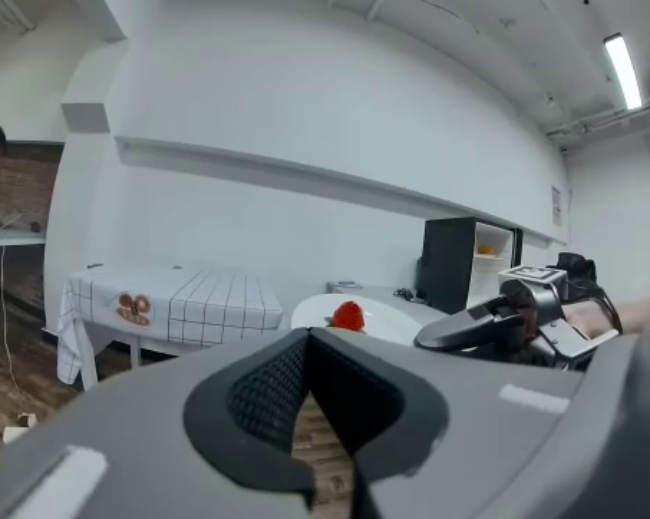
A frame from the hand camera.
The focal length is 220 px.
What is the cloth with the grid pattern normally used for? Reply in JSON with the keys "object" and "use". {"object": "tablecloth", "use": "covering a table to protect and decorate it"}
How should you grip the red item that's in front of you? Gently, with light pressure from both sides.
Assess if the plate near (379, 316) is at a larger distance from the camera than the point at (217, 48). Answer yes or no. No
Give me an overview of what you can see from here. I'm in a white-walled room with a wooden floor and a bright ceiling light. A table with a checked cloth stands on the left, and a red item sits on a round white surface near the middle. To the right are a dark cabinet with an open white interior and another gripper device with someone's arm behind it.
